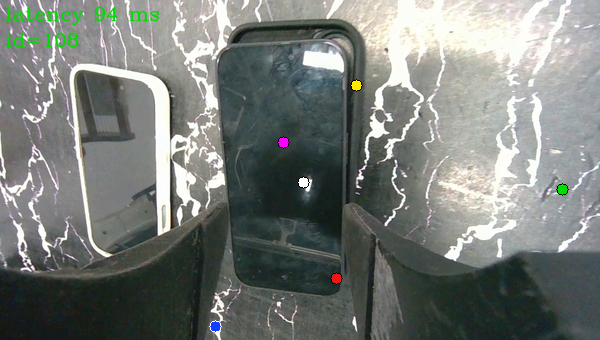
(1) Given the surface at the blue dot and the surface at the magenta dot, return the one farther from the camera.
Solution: That's the surface at the blue dot.
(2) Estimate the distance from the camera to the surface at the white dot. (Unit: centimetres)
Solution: 17.0 cm, roughly.
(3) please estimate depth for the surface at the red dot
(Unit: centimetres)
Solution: I'd say 18.4 cm.
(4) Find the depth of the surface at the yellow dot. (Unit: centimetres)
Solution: Roughly 15.3 cm.
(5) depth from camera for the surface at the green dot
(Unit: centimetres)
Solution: The camera is 14.9 cm from the surface at the green dot.
